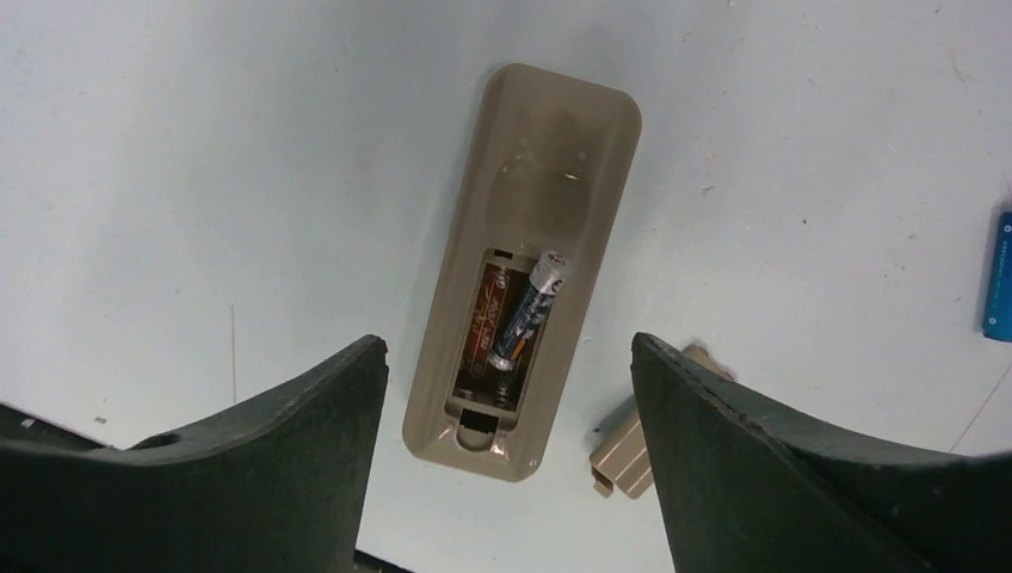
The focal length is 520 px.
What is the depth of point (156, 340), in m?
0.19
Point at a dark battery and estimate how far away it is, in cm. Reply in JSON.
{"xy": [529, 308], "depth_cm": 15.6}
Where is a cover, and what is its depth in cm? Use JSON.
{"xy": [624, 454], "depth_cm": 18.1}
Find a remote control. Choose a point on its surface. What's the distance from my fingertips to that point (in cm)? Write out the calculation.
Where the fingertips would meet: pixel (508, 347), depth ≈ 14.9 cm
Remote control: pixel (526, 251), depth ≈ 15.8 cm
Ahead = object depth − fingertip depth = 15.8 − 14.9 = 0.9 cm
Right of the fingertips ≈ 0.6 cm
Down from the fingertips ≈ -2.9 cm
Straight-line distance = √(ahead² + right² + down²) = √(0.9² + 0.6² + (-2.9)²) = 3.1 cm
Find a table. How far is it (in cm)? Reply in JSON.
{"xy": [180, 179], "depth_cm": 17.7}
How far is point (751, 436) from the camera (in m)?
0.08
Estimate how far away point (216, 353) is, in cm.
18.8
